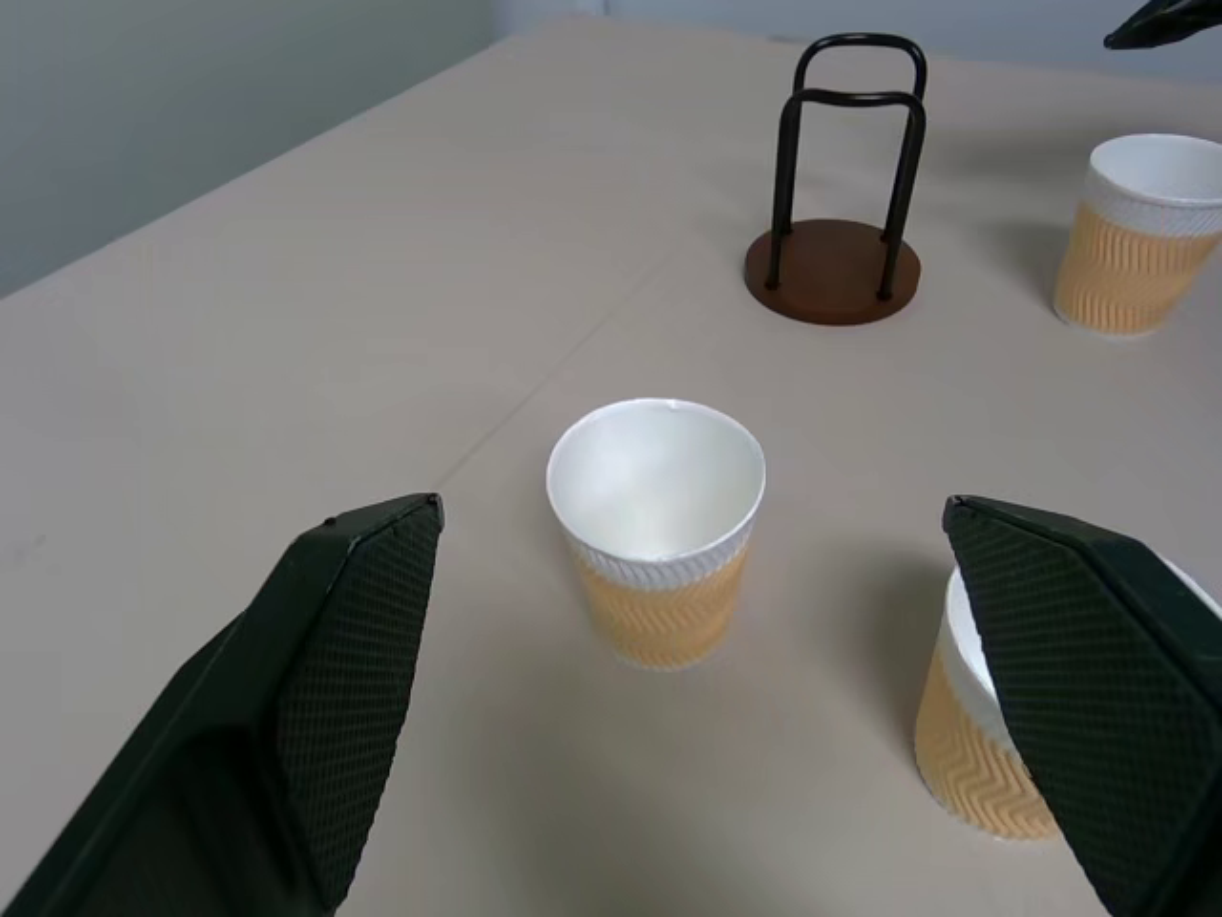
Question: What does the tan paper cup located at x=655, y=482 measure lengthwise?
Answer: 3.6 inches.

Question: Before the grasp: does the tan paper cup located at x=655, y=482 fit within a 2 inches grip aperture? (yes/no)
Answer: No.

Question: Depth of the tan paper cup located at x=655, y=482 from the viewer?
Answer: 10.9 inches.

